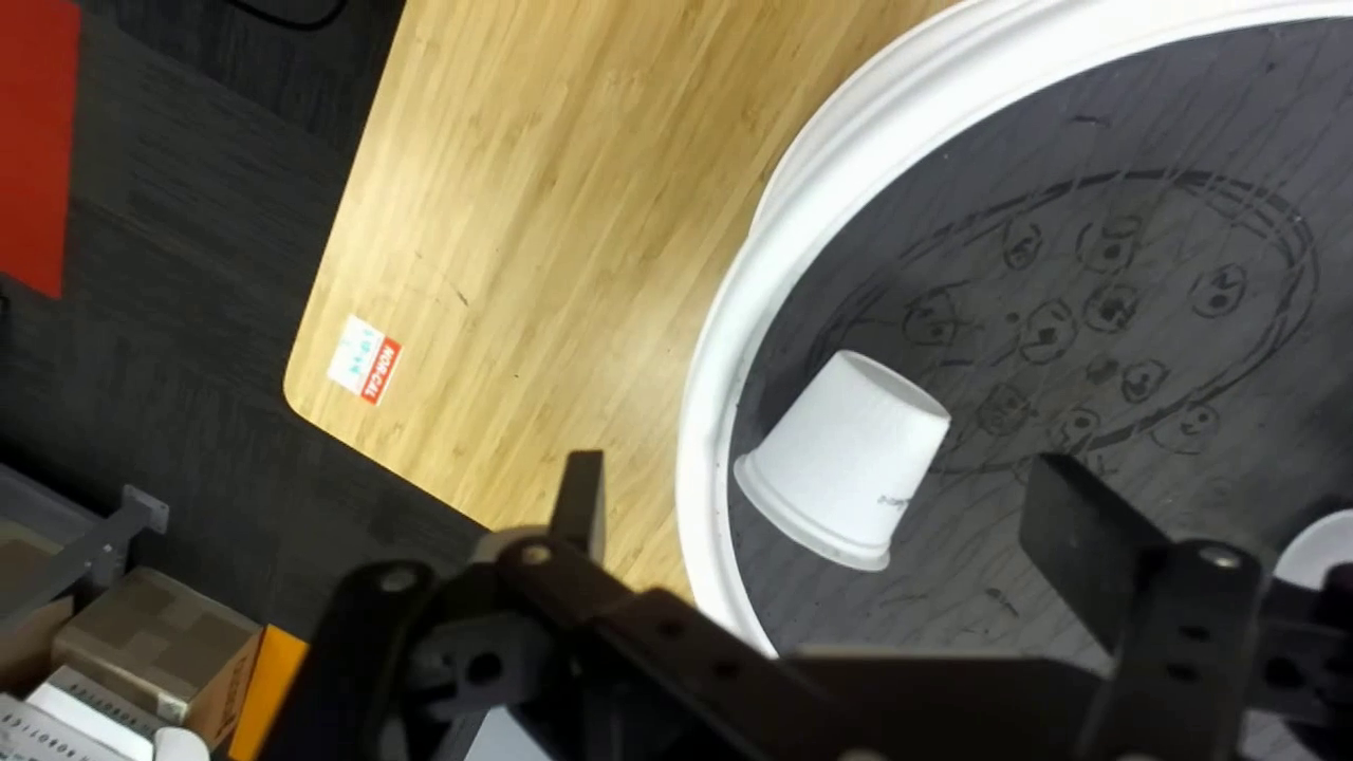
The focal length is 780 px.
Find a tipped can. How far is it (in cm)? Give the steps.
Position in the image: (851, 460)
Endpoints: (779, 421), (914, 494)
Size in pixels = √((914 - 779)² + (494 - 421)²) = 153 px
True size ≈ 3.9 cm
Depth = focal length · true size / size in pixels = 780 · 3.9 / 153 = 19.9 cm
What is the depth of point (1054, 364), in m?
0.215
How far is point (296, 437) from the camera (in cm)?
159.6
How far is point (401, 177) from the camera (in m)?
0.420
